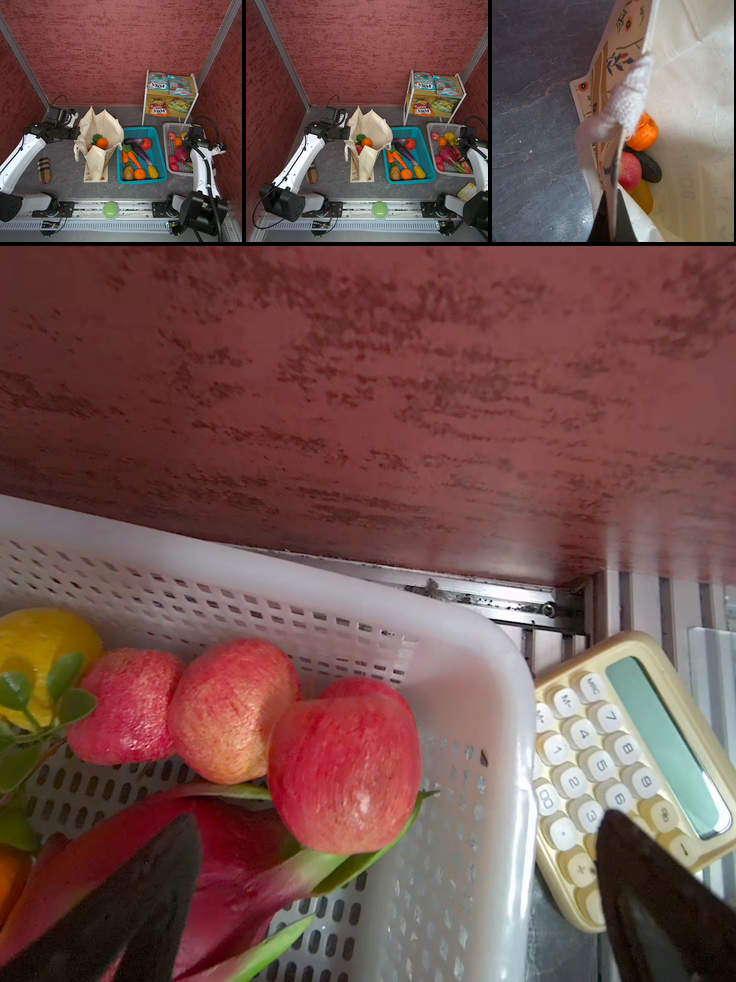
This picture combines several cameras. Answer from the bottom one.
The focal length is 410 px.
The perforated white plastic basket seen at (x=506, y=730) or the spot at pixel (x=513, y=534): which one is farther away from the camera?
spot at pixel (x=513, y=534)
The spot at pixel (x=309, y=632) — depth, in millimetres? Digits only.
202
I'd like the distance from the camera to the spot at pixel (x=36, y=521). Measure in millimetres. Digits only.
177
